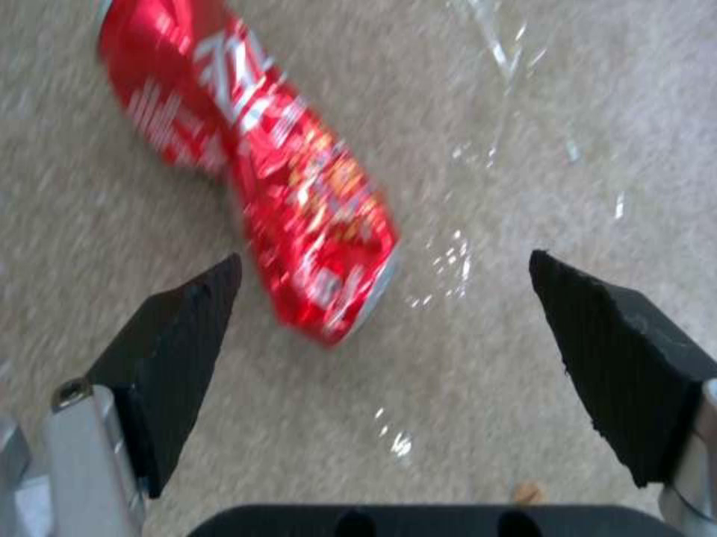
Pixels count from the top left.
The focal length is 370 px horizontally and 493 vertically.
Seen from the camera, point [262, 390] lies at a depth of 18.4 cm.
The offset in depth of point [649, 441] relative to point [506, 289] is -18.6 cm.
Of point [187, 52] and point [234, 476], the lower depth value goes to point [187, 52].
